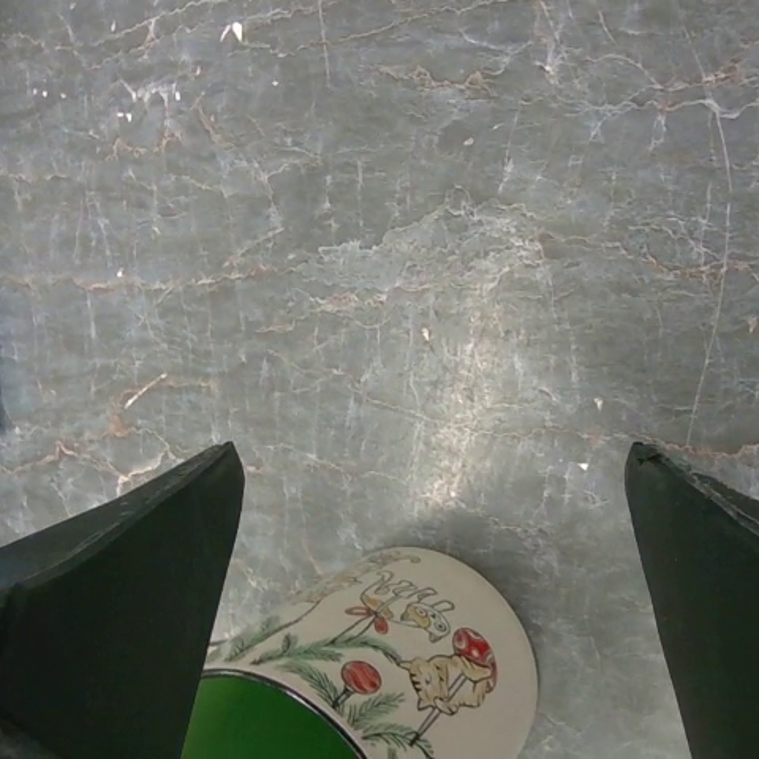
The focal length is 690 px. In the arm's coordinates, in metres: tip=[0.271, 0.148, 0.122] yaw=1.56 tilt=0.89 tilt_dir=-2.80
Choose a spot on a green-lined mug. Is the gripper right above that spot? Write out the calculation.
Green-lined mug: at (405, 666)
Where the gripper would land: (558, 406)
Gap right in the picture ≈ -0.028 m
Gap up in the picture ≈ -0.071 m
Picture right, in the arm's axes = (cos(yaw), sin(yaw)) = (cos(1.56), sin(1.56)) = (0.011, 1.000)
Picture up, in the arm's axes = (-sin(yaw), cos(yaw)) = (-1.000, 0.011)
Move = gap right · picture right + gap up · picture up = -0.028 · (0.011, 1.000) + (-0.071) · (-1.000, 0.011) = (0.071, -0.029) m
Target = tip + move = (0.271, 0.148) + (0.071, -0.029) = (0.342, 0.119) m
Distance to move = √(0.071² + (-0.029)²) = 0.077 m
Lined up (within 0.02 m)? 0.077 ≥ 0.02, so no
